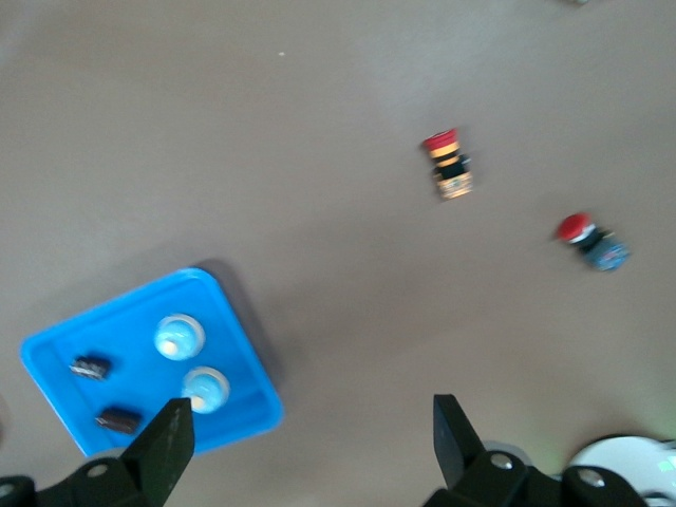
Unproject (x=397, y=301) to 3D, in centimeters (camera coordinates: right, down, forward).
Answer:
(7.8, 6.3, 55.6)

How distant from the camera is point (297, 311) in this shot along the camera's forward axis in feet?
1.874

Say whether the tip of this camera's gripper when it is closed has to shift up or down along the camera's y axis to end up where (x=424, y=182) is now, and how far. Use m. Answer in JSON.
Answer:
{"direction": "up", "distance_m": 0.151}

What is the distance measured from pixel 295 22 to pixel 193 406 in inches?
20.49

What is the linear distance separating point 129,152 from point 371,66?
33.0 cm

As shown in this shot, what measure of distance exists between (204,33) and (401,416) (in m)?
0.578

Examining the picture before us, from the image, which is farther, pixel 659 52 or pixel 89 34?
pixel 89 34

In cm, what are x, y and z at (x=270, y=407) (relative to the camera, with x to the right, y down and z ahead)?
(-10.0, 21.8, 58.4)

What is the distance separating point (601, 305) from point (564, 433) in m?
0.200

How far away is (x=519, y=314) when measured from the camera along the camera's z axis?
0.547 meters

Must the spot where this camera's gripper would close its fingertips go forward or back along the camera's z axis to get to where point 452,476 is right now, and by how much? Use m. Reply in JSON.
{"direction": "back", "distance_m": 0.042}

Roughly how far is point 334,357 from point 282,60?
1.303 feet

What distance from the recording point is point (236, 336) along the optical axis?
55.6 cm

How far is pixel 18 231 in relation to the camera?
574 mm

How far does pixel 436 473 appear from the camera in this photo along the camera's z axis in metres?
0.623

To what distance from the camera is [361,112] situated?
499mm

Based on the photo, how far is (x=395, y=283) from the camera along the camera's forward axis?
550 mm

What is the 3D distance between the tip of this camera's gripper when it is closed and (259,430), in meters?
0.484

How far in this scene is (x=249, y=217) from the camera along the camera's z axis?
54.2 cm

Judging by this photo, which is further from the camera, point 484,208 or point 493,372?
point 493,372

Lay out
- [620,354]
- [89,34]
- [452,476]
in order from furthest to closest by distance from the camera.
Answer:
[620,354]
[89,34]
[452,476]

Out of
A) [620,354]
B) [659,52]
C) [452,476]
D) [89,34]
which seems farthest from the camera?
[620,354]

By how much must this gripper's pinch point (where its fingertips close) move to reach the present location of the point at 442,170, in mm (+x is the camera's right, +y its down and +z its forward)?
(132, -160, 321)

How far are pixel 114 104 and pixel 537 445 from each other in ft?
2.466

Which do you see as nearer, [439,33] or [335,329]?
[439,33]

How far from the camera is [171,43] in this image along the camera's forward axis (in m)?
0.495

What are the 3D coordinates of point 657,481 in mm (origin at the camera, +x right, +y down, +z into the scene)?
(402, 286, 515)
